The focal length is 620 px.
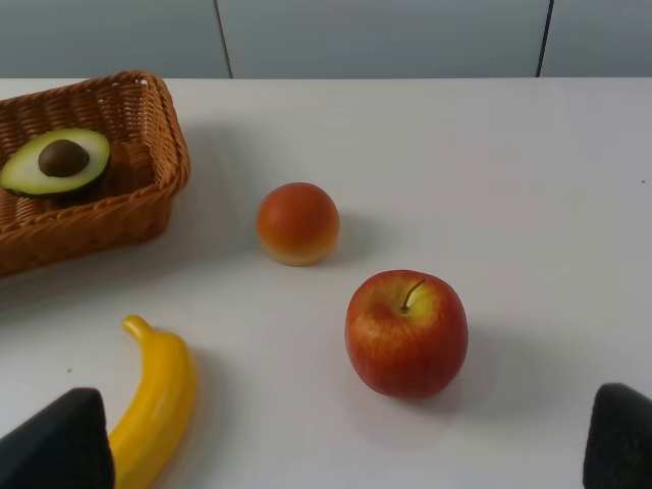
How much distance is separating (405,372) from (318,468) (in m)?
0.08

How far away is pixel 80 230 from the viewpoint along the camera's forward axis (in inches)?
18.67

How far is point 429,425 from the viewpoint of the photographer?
398 millimetres

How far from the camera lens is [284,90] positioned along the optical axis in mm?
677

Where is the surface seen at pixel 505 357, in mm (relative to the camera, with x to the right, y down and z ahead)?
(122, 77, 429)

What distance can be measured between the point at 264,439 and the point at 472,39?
0.58 metres

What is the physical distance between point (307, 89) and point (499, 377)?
1.281 ft

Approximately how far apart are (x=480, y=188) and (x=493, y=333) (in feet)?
0.50

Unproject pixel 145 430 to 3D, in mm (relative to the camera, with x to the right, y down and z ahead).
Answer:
(-105, 106, 360)

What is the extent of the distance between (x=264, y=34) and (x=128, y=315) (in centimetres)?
48.2

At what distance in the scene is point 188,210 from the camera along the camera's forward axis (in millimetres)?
550

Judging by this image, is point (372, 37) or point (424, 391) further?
point (372, 37)

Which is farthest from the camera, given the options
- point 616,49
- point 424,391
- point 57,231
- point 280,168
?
point 616,49

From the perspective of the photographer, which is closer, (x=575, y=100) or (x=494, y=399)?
(x=494, y=399)

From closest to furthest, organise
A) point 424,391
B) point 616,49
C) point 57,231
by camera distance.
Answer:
point 424,391
point 57,231
point 616,49

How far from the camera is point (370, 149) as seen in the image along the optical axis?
594 millimetres

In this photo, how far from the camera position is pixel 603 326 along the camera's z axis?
441 mm

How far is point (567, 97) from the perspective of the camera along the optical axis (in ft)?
2.06

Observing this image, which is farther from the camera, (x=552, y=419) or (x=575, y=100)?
(x=575, y=100)

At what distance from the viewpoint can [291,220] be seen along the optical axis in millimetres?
466

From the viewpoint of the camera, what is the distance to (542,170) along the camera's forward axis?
1.819 feet

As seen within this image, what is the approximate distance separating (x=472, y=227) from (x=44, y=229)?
0.33 m

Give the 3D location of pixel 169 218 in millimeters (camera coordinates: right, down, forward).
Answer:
(-138, -24, 542)
